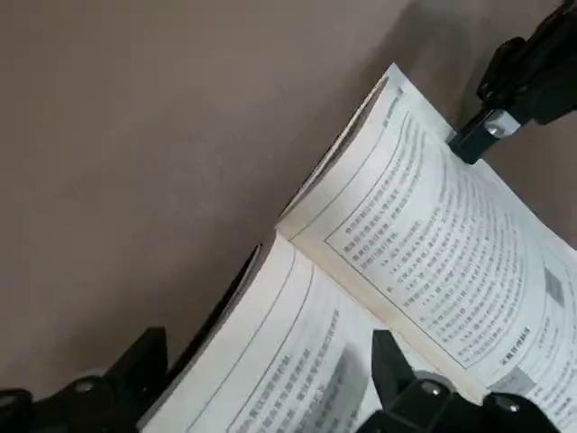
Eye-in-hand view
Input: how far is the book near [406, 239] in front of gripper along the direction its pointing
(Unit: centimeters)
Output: 3.7 cm
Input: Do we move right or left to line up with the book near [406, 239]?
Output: right
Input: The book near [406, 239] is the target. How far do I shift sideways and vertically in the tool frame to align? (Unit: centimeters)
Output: right: 7.0 cm / up: 3.7 cm
